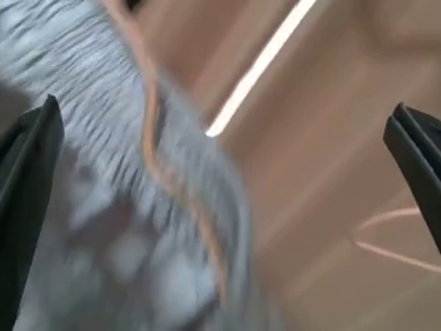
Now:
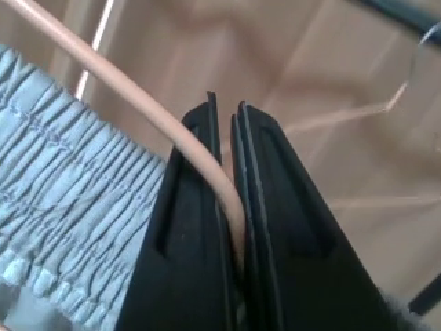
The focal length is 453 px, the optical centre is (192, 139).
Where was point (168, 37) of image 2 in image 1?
[360, 54]
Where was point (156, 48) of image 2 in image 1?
[342, 63]
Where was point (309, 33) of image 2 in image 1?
out of view
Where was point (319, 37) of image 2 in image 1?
out of view
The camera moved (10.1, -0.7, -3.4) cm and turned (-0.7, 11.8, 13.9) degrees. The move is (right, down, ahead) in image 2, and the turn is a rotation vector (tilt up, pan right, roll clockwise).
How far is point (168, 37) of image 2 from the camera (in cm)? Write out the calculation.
Same point in image 1: (360, 54)
Lens distortion: small
With the camera's turn undone = (360, 54) rotated by (0.7, -11.8, -13.9) degrees = (237, 27)
Disparity in x = 237 - 168 = 69 px
Pixels from centre = 237 - 192 = 45 px
Depth = (focal length · move right - pixels from centre · move ahead) / disparity = (453 · 10.1 - 45 · (-3.4)) / 69 = (4575.3 - (-153)) / 69 = 4728.3 / 69 = 68.5 cm
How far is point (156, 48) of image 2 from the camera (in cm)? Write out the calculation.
Same point in image 1: (342, 63)
Lens distortion: small
With the camera's turn undone = (342, 63) rotated by (0.7, -11.8, -13.9) degrees = (223, 39)
Disparity in x = 223 - 156 = 67 px
Pixels from centre = 223 - 192 = 31 px
Depth = (focal length · move right - pixels from centre · move ahead) / disparity = (453 · 10.1 - 31 · (-3.4)) / 67 = (4575.3 - (-105.4)) / 67 = 4680.7 / 67 = 69.9 cm
